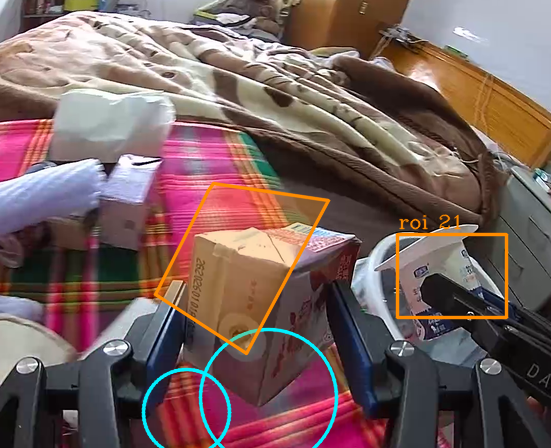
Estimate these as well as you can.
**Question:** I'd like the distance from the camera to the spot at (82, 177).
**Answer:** 20.0 centimetres.

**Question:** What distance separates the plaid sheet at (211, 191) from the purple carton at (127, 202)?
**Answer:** 13.0 centimetres.

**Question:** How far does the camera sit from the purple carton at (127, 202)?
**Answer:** 21.8 centimetres.

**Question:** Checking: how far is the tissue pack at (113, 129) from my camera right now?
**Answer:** 29.6 centimetres.

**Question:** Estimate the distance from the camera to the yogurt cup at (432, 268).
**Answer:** 17.0 centimetres.

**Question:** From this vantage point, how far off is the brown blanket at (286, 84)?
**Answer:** 80.5 centimetres.

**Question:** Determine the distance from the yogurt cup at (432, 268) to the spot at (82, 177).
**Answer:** 24.3 centimetres.

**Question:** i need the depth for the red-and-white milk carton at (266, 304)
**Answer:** 8.7 centimetres.

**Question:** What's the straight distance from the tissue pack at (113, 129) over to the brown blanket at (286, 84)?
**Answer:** 61.6 centimetres.

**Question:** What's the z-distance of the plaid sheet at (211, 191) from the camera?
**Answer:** 34.1 centimetres.

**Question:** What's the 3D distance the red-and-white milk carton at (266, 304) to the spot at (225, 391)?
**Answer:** 13.8 centimetres.

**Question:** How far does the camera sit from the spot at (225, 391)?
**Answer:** 18.8 centimetres.

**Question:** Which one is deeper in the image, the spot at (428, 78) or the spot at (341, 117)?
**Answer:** The spot at (428, 78).

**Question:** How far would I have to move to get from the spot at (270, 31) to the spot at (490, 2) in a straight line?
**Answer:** 167.0 centimetres.

